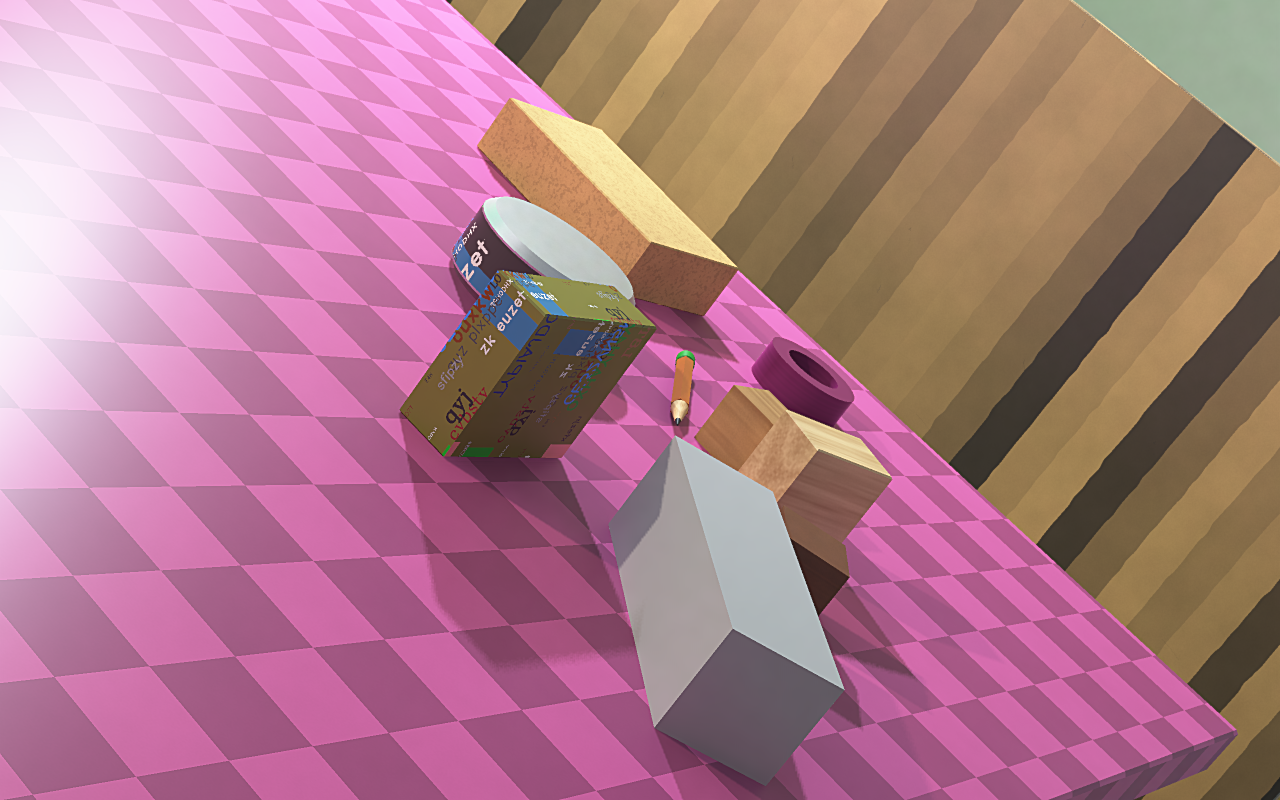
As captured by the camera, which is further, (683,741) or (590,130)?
(590,130)

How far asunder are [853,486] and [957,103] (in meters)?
0.62

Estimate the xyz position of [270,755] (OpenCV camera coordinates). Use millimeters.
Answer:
(-102, 98, 650)

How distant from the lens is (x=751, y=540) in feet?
2.90

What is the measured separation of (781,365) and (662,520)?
0.34 meters

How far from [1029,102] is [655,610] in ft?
2.69

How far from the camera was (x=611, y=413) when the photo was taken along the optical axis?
105.4cm

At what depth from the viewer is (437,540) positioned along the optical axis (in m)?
0.83

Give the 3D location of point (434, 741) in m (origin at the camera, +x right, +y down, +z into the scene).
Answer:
(-0.062, 0.103, 0.712)

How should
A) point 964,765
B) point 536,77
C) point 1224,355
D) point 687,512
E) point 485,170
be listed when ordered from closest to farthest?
point 687,512 → point 964,765 → point 485,170 → point 1224,355 → point 536,77

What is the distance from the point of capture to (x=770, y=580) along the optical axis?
0.86 metres

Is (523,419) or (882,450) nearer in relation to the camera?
(523,419)

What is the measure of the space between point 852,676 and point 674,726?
173 millimetres

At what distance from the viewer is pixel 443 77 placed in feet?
4.43

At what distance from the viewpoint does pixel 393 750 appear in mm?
693

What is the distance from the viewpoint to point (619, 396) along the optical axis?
1.08m

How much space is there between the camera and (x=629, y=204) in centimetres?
123.2

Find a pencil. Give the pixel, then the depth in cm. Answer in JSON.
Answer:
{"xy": [682, 385], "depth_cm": 112.0}
